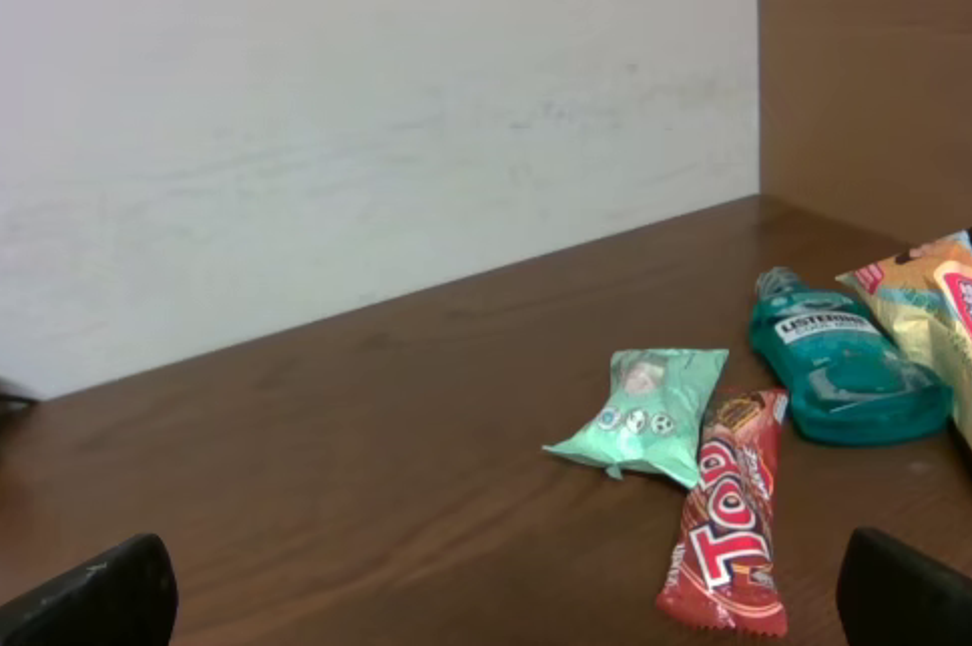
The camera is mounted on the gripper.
Operator: Is the gripper more to the left than the teal bottle at (868, 398) is?
Robot: Yes.
Operator: How far forward of the tool tip is the teal bottle at (868, 398), along the tool axis?
Robot: Approx. 233 millimeters.
Operator: Could you estimate how far the pale green crinkled pouch at (639, 438) is from the fingertips of the gripper?
Robot: Approx. 264 millimeters.
Operator: What distance is the red glossy candy bar at (719, 594) from the robot's fingertips?
Robot: Approx. 210 millimeters.
